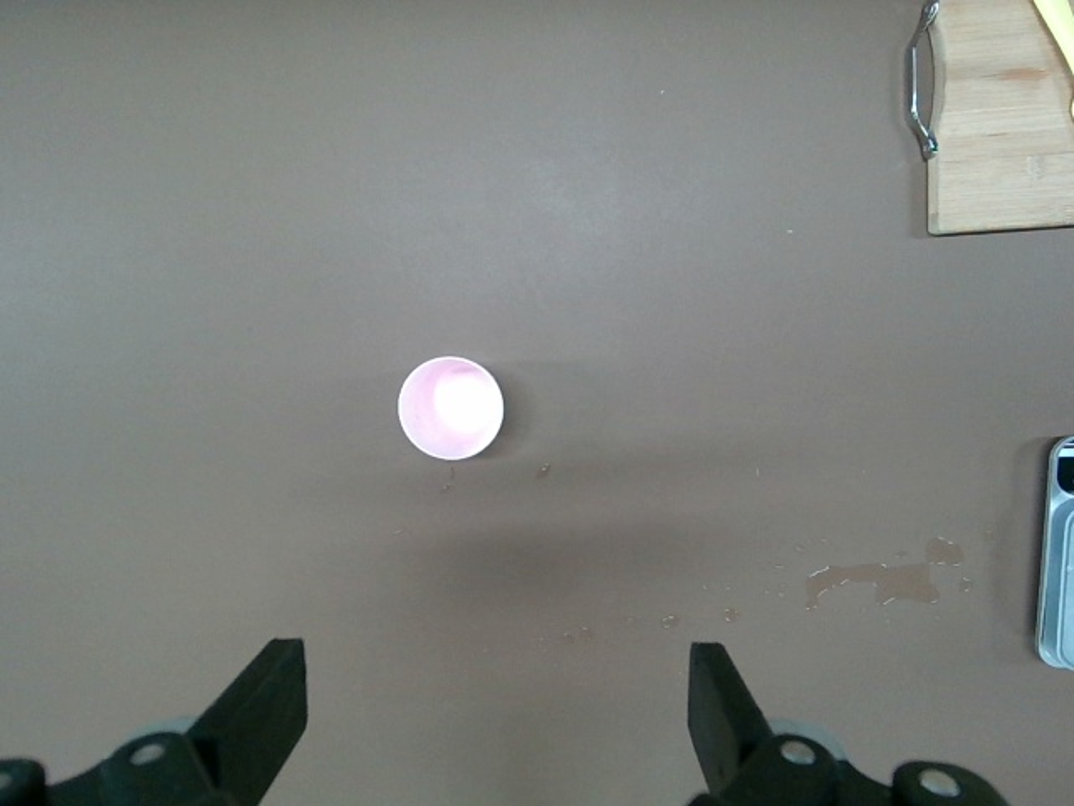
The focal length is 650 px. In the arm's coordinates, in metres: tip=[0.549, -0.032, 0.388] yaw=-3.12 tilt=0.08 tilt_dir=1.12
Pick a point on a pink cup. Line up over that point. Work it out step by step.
Pink cup: pixel (448, 398)
Spot straight below the gripper: (548, 407)
Gap right in the image ≈ -0.083 m
Gap up in the image ≈ 0.010 m
Image right, in the arm's axes = (cos(yaw), sin(yaw)) = (cos(-3.12), sin(-3.12)) = (-1.000, -0.022)
Image up, in the arm's axes = (-sin(yaw), cos(yaw)) = (0.022, -1.000)
Move = gap right × image right + gap up × image up = -0.083 × (-1.000, -0.022) + 0.010 × (0.022, -1.000) = (0.083, -0.008) m
Goal = tip + move = (0.549, -0.032) + (0.083, -0.008) = (0.632, -0.040) m
Length of the move = √(0.083² + (-0.008)²) = 0.083 m
Lined up already (within 0.02 m)? 0.083 ≥ 0.02, so no
